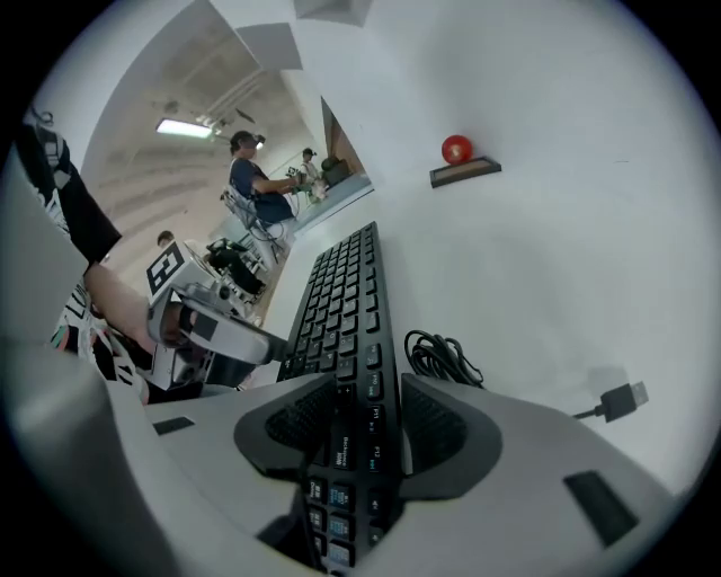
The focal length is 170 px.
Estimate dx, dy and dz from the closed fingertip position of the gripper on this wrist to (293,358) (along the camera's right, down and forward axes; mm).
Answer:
(-52, 8, 32)

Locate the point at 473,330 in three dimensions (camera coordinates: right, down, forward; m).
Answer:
(0.084, 0.030, 0.110)

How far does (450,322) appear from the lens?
12.4 cm

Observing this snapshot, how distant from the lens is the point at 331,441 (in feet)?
0.273

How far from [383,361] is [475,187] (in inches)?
13.11

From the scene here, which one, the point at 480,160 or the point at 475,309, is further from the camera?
the point at 480,160

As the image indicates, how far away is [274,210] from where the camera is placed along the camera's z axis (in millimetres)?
1186

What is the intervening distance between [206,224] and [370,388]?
6.057 metres

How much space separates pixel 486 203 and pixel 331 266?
0.801 feet

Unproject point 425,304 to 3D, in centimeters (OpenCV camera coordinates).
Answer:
(5.9, 1.3, 14.8)

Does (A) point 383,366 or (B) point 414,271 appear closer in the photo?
(A) point 383,366

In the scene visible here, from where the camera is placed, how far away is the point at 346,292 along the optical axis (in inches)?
5.96

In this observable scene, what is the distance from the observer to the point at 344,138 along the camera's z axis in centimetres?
170.1

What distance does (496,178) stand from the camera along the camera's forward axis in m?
0.235

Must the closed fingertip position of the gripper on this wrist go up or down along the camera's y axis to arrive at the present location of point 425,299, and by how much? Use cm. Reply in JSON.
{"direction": "up", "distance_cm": 4.5}

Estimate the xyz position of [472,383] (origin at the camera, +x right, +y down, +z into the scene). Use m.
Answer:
(0.066, 0.055, 0.082)

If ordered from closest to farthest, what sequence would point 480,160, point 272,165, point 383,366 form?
point 383,366 → point 480,160 → point 272,165

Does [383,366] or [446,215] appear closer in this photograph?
[383,366]

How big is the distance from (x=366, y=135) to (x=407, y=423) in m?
0.729

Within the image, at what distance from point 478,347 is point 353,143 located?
1.014m

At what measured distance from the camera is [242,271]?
6.902 ft

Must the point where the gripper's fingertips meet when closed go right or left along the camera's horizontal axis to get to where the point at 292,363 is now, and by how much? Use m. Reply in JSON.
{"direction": "left", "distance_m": 0.053}

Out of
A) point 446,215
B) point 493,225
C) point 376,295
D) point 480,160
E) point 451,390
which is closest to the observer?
point 451,390

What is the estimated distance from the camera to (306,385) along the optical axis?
76 millimetres

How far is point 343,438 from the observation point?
8.2 centimetres

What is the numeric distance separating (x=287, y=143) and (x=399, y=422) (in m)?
6.438

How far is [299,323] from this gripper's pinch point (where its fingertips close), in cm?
7.9
